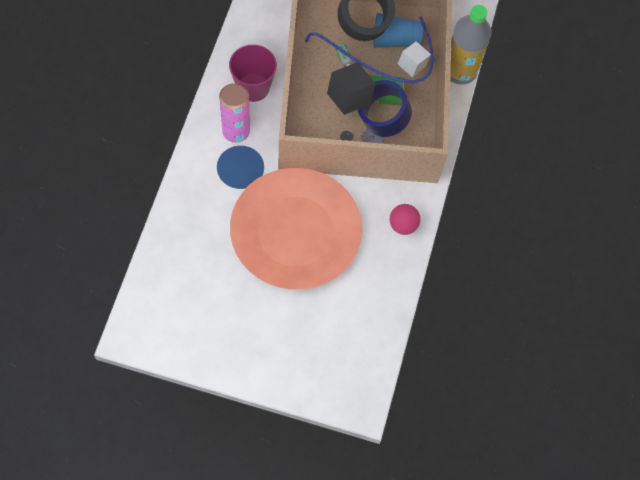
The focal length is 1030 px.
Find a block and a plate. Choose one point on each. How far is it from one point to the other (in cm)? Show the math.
Block: at (414, 59), depth ≈ 188.8 cm
Plate: at (296, 228), depth ≈ 186.6 cm
Gap in the image plane ≈ 37.9 cm
Depth gap = 188.8 - 186.6 = 2.2 cm
Total distance = sqrt(gap in the image plane^2 + depth gap^2) = sqrt(37.9^2 + 2.2^2) = 38.0 cm
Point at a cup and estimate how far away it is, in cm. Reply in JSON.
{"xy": [399, 32], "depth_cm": 197.1}
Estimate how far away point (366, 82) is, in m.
1.828
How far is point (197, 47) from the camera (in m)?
2.960
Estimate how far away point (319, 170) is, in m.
1.903
